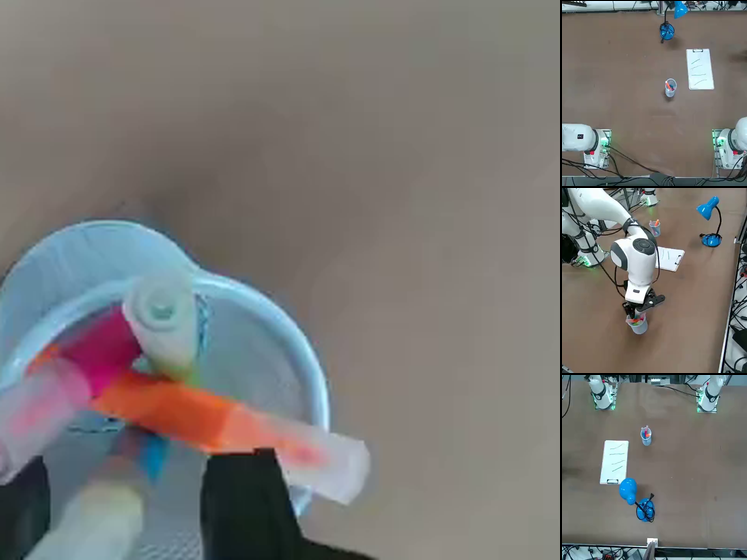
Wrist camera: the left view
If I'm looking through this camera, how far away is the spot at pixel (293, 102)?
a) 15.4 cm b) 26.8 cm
b) 26.8 cm
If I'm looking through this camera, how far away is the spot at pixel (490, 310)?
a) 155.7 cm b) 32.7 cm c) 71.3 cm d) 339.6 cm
b) 32.7 cm
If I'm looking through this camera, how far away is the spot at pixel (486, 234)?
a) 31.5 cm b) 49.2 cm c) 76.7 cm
a) 31.5 cm
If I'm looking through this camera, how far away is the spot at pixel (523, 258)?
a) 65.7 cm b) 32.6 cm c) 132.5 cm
b) 32.6 cm
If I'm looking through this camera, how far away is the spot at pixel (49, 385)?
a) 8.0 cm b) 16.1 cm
b) 16.1 cm
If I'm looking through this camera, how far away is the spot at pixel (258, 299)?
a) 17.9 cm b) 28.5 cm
a) 17.9 cm
